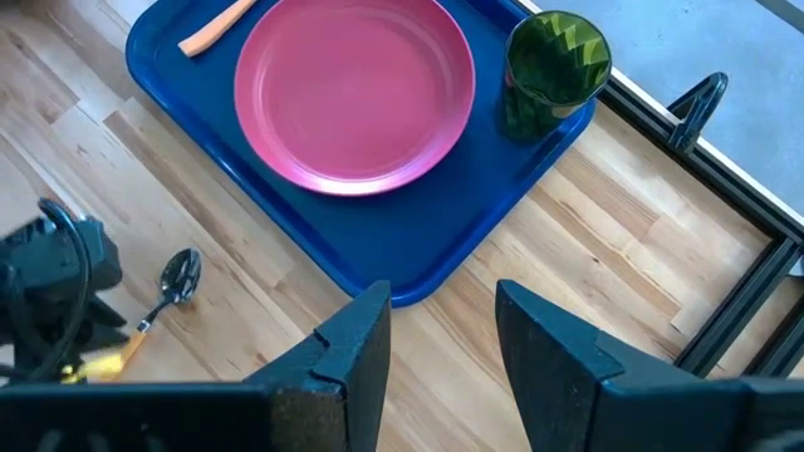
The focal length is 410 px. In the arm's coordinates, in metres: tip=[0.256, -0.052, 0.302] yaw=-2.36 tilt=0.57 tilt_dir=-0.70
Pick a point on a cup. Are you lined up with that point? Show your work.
Cup: pixel (557, 48)
Spot straight below the gripper: (437, 309)
Offset right in the picture: about 0.109 m
Offset up in the picture: about 0.234 m
Picture right, in the arm's axes = (cos(yaw), sin(yaw)) = (cos(-2.36), sin(-2.36)) = (-0.710, -0.704)
Picture up, in the arm's axes = (-sin(yaw), cos(yaw)) = (0.704, -0.710)
Move = offset right * picture right + offset up * picture up = 0.109 * (-0.710, -0.704) + 0.234 * (0.704, -0.710) = (0.087, -0.243) m
Goal = tip + move = (0.256, -0.052) + (0.087, -0.243) = (0.343, -0.295) m
Distance to move = sqrt(0.087^2 + (-0.243)^2) = 0.258 m
Lined up (within 0.02 m)? 0.258 >= 0.02, so no
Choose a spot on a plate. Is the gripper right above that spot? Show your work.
Plate: pixel (356, 73)
Spot straight below the gripper: (437, 309)
Offset right in the picture: about -0.089 m
Offset up in the picture: about 0.258 m
Picture right, in the arm's axes = (cos(yaw), sin(yaw)) = (cos(-2.36), sin(-2.36)) = (-0.710, -0.704)
Picture up, in the arm's axes = (-sin(yaw), cos(yaw)) = (0.704, -0.710)
Move = offset right * picture right + offset up * picture up = -0.089 * (-0.710, -0.704) + 0.258 * (0.704, -0.710) = (0.245, -0.121) m
Goal = tip + move = (0.256, -0.052) + (0.245, -0.121) = (0.501, -0.173) m
Distance to move = sqrt(0.245^2 + (-0.121)^2) = 0.273 m
Lined up (within 0.02 m)? 0.273 >= 0.02, so no
